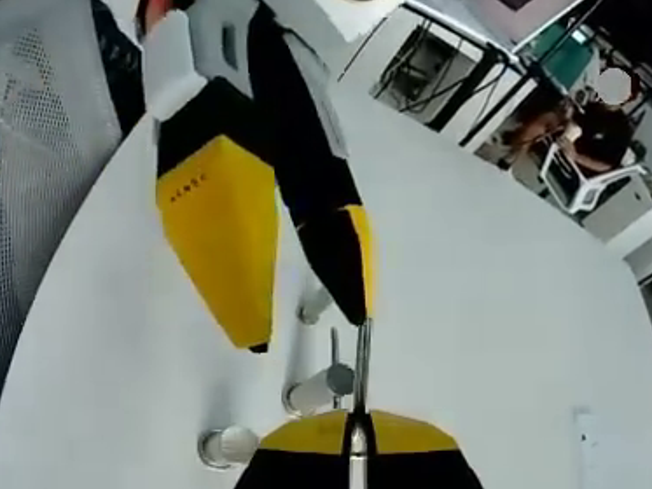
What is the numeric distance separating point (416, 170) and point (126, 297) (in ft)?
1.263

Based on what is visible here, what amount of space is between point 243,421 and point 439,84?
8.119 feet

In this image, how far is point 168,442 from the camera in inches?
7.25

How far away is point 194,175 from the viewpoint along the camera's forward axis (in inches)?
3.62

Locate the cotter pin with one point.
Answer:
[360, 364]

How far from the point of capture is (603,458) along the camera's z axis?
33.7cm

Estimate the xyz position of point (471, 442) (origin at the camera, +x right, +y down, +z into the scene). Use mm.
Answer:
(126, 175, 274)

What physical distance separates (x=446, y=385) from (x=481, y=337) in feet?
0.271

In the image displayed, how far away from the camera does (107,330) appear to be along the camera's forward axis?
205 millimetres

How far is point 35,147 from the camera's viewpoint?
0.693 ft

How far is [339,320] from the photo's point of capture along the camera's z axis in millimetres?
292

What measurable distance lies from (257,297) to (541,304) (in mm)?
475

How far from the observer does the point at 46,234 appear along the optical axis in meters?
0.233

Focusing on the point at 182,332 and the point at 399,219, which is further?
the point at 399,219

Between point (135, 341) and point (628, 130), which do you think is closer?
point (135, 341)

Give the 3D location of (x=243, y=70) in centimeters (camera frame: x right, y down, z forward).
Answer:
(-2.5, -5.2, 10.0)

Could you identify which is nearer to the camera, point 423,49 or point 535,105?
point 535,105

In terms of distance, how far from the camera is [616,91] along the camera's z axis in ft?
5.088
